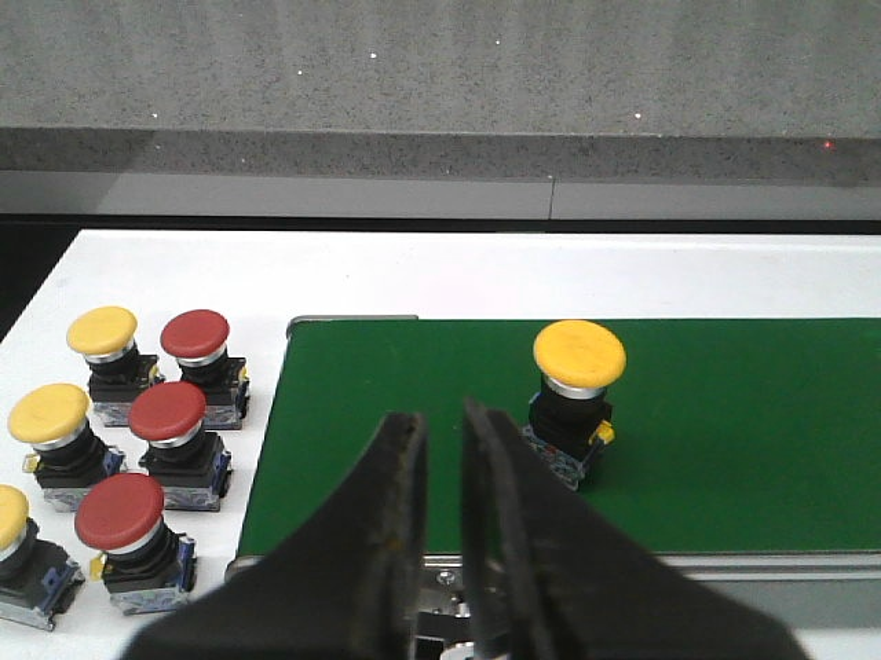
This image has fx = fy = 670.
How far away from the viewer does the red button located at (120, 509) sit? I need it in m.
about 0.307 meters
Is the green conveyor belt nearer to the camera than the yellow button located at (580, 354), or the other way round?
the yellow button
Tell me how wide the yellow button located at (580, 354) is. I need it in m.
about 0.037 meters
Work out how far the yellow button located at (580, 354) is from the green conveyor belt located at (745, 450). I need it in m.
about 0.119 meters
